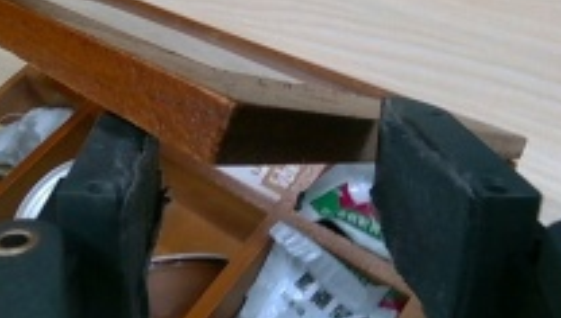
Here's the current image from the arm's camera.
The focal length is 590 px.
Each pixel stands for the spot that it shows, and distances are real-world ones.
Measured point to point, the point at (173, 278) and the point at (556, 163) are 0.190m apart.
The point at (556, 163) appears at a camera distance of 0.296m.
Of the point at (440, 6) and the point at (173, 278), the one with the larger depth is the point at (440, 6).
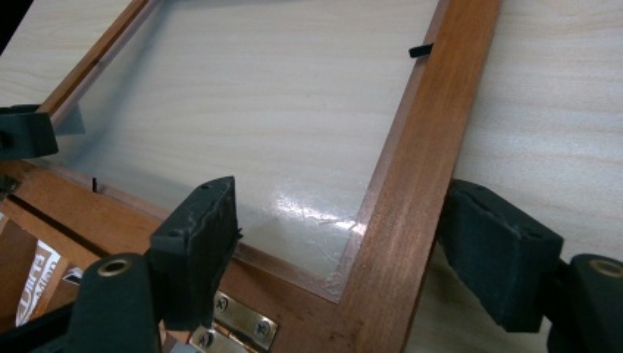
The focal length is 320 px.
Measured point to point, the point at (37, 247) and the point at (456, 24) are 0.216m apart.
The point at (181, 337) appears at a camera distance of 0.080m.
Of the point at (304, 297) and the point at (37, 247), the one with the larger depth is the point at (37, 247).
